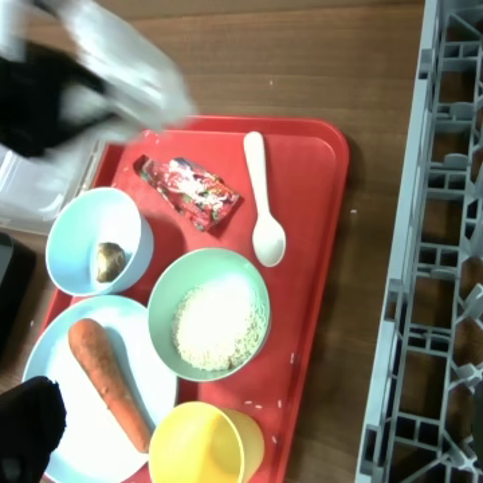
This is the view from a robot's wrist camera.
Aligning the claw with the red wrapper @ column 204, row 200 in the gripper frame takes 67 millimetres left and 86 millimetres down.
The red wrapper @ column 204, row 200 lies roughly 392 millimetres from the fingertips.
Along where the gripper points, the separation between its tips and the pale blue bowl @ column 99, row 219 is 373 millimetres.
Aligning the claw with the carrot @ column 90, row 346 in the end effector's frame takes 172 millimetres left and 200 millimetres down.
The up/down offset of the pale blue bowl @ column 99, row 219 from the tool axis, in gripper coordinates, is 107 millimetres down.
